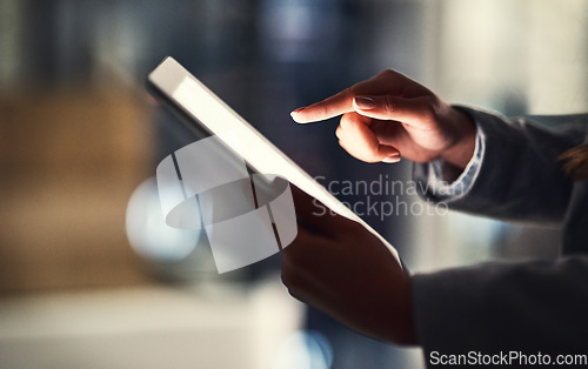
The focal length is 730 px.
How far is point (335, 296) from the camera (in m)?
0.534
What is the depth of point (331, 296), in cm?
53.6
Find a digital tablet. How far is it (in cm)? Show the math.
Position in the image: (232, 122)
Edges: (152, 73), (399, 259)
Size in the image = sqrt((399 - 152)^2 + (259 - 73)^2) = 309 px
True size: about 23.5 cm
Distance from the camera = focal length * true size / size in the image = 730 * 23.5 / 309 = 55.5 cm
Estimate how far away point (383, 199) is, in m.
0.697
